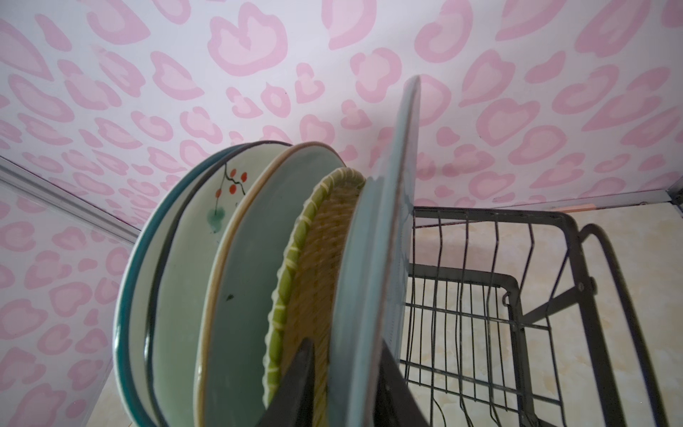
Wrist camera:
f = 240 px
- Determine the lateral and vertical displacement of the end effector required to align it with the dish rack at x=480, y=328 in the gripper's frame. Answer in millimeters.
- Shift 226 millimeters to the right and 232 millimeters down.
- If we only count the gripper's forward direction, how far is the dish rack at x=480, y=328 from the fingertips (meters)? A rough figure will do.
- 0.20 meters along the approach axis.
